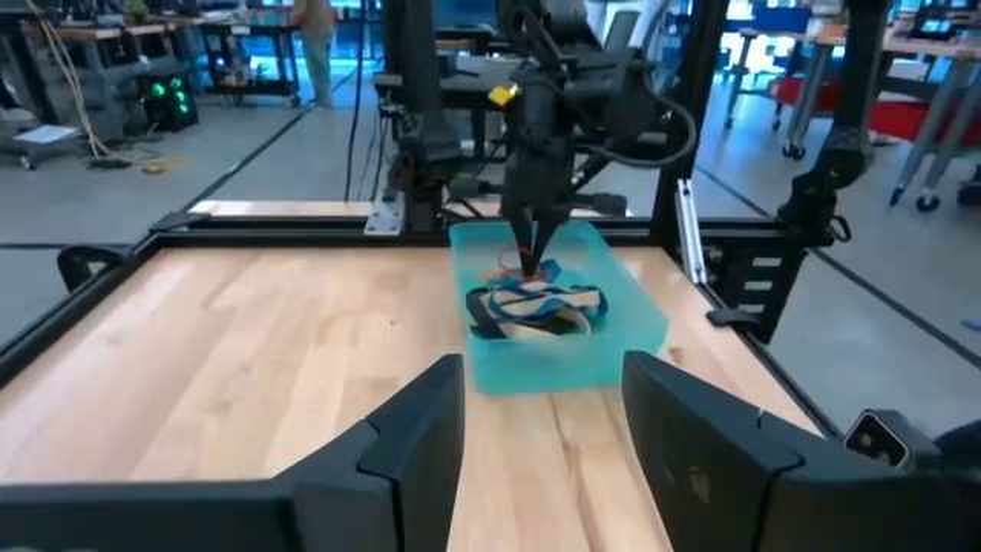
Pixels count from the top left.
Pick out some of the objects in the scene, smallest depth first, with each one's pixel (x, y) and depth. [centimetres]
- translucent teal plastic bin: [593, 359]; 44.6 cm
- red storage bin: [903, 120]; 360.3 cm
- black computer tower: [169, 101]; 436.7 cm
- black rolling cart: [229, 69]; 517.8 cm

